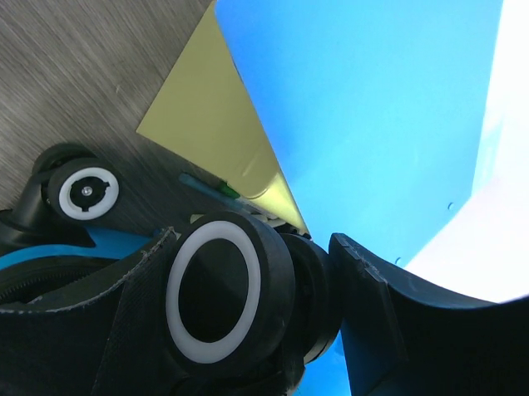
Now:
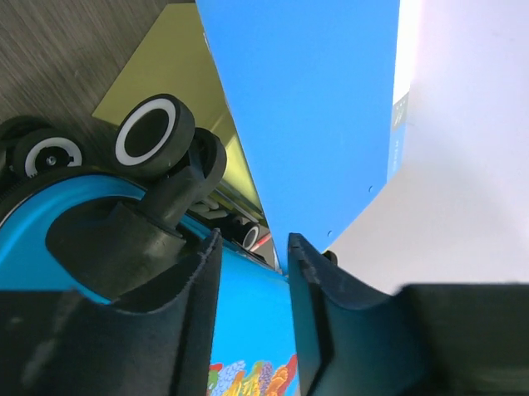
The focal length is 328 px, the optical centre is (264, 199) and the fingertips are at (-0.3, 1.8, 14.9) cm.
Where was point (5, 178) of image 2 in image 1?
[42, 212]
